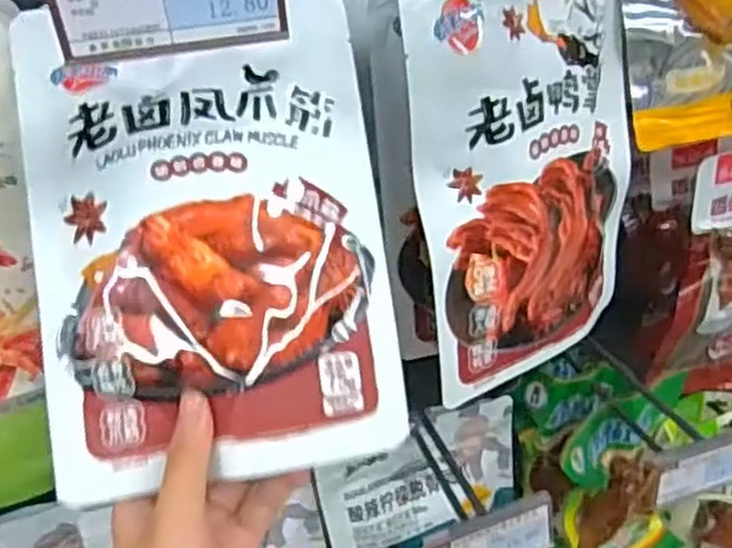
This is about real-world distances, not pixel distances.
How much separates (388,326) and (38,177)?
176mm

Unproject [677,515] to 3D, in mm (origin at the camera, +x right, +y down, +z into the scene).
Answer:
(293, 227, 718)

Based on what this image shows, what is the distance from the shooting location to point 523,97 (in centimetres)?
42.3

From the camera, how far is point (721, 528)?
2.270 feet

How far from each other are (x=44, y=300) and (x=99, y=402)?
0.171 feet

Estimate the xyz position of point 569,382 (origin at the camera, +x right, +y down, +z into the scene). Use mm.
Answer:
(163, 86, 616)

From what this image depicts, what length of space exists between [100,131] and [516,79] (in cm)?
21.1

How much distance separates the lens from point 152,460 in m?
0.359

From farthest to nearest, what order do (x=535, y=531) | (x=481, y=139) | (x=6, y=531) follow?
(x=6, y=531) → (x=535, y=531) → (x=481, y=139)

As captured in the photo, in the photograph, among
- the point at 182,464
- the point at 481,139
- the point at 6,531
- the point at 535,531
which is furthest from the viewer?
the point at 6,531

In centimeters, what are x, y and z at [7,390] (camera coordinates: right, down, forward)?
(-18.8, 6.2, 44.0)

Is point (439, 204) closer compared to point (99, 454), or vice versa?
point (99, 454)

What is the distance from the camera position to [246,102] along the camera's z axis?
38.1 centimetres

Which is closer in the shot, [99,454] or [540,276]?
[99,454]

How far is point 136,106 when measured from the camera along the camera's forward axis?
376mm

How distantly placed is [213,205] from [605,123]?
0.875 feet

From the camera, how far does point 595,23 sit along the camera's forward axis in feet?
1.521

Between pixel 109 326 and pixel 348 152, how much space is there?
137 mm

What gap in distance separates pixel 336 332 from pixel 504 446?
0.318m

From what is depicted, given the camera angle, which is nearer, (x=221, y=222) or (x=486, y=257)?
(x=221, y=222)

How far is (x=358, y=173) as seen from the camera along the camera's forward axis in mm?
390

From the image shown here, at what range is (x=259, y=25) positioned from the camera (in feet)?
0.987

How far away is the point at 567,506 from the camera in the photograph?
616 mm
